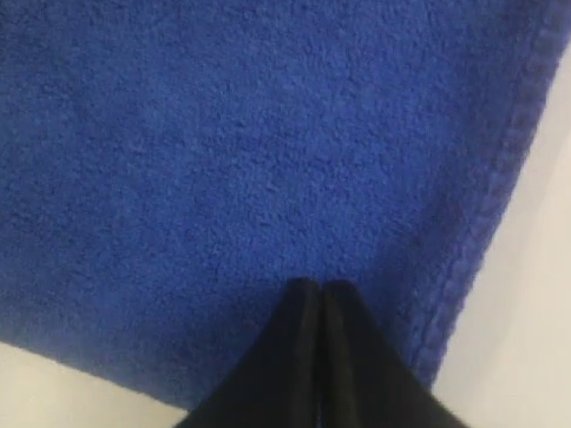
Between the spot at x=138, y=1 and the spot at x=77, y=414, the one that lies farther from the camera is the spot at x=77, y=414.
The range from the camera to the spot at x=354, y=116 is 12.2 cm.
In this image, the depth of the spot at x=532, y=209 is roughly 12.8 cm.
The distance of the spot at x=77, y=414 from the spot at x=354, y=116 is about 11.5 cm.
